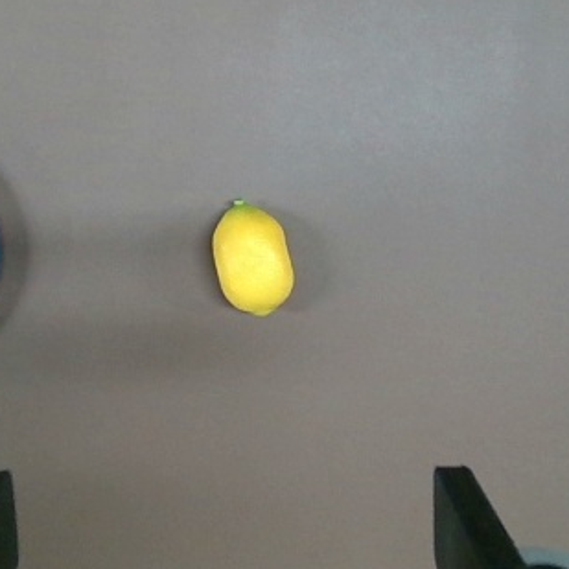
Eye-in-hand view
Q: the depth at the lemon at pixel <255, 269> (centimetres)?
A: approx. 54.6 cm
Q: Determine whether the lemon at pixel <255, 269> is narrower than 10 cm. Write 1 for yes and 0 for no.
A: 1
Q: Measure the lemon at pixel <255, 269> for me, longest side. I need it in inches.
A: approx. 3.7 in
